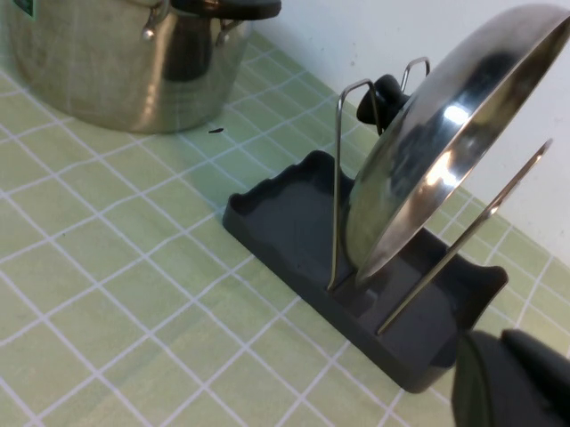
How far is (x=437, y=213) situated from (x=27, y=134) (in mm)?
380

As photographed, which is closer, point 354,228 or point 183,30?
point 354,228

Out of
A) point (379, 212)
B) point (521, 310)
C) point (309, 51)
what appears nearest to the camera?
point (379, 212)

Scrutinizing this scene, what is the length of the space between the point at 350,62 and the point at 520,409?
1.947 ft

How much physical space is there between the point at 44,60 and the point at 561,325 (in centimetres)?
49.3

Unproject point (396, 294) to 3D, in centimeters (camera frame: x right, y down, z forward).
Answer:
(9.5, 5.8, 45.3)

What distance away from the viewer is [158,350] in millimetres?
343

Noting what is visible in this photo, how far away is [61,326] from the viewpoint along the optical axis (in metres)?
0.333

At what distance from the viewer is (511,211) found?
0.572 metres

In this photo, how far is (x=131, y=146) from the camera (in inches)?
18.13

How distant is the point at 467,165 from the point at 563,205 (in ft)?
0.507

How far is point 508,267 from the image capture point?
52.4 cm

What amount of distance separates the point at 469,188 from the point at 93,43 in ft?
1.318

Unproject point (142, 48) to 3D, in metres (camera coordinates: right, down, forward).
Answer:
(-0.105, -0.132, 0.406)

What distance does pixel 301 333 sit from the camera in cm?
39.0

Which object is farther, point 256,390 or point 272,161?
point 272,161

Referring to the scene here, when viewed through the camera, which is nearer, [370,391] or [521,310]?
[370,391]

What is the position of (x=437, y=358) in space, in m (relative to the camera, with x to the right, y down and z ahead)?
(0.118, 0.102, 0.414)

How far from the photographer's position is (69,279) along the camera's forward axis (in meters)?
0.356

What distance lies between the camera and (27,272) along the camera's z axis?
0.350m

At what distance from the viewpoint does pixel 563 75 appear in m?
0.492

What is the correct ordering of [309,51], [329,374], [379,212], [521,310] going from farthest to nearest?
1. [309,51]
2. [521,310]
3. [329,374]
4. [379,212]

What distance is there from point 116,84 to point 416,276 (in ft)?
0.974
